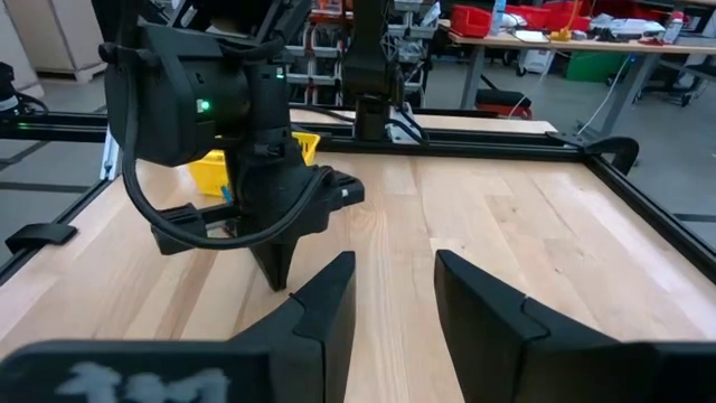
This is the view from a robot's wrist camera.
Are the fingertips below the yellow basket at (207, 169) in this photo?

yes

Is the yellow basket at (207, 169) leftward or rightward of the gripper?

left

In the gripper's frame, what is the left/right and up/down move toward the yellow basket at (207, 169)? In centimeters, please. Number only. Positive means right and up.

-20.1, -6.3

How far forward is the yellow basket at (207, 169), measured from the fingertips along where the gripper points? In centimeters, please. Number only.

33.5

